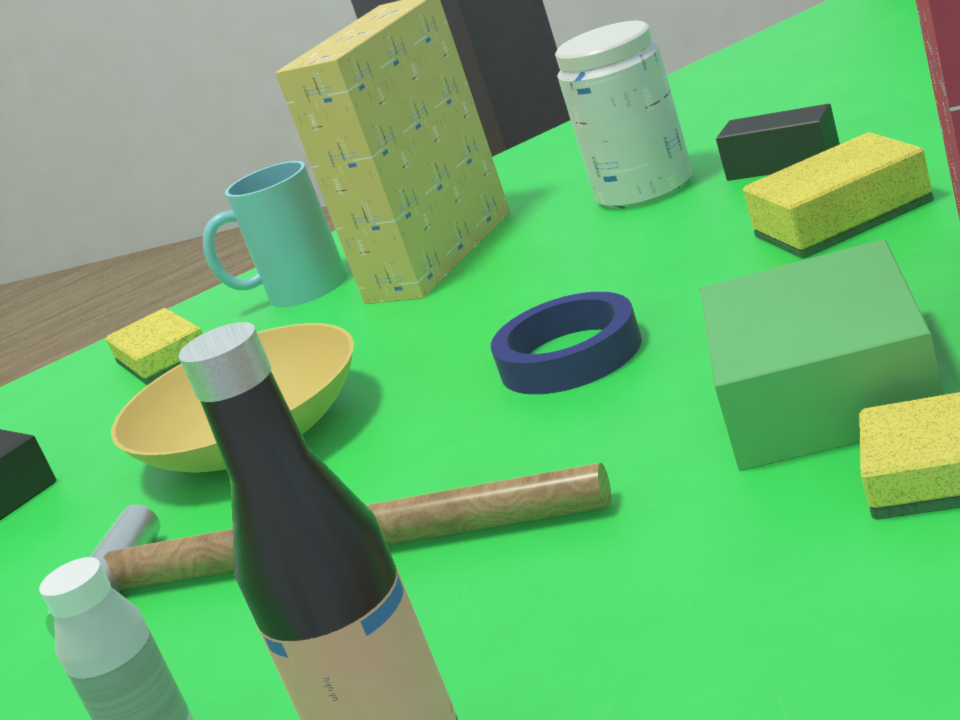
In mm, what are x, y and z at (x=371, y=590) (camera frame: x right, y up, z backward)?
(-42, -89, -567)

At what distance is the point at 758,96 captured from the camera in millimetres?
1381

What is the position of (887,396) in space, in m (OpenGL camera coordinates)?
(0.214, -0.019, -0.770)

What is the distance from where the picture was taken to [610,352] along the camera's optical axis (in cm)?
95.1

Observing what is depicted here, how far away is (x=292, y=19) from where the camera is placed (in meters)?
3.947

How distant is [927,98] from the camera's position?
1.229m

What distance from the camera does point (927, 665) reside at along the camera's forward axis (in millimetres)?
613

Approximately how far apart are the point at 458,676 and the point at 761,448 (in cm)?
20.8

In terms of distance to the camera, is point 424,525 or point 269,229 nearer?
point 424,525

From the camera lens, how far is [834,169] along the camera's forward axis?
1.037 metres

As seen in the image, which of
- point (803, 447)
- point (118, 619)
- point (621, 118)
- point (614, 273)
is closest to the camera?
point (118, 619)

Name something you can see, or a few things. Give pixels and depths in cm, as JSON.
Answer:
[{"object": "bottle", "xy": [108, 648], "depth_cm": 68.8}, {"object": "sponge", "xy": [152, 344], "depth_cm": 121.5}]

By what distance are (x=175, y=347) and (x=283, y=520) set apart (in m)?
0.687

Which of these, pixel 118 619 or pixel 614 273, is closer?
pixel 118 619

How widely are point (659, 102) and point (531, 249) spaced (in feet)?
0.516

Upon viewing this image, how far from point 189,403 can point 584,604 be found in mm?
456

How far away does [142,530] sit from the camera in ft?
3.036

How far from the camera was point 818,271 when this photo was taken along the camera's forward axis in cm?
86.1
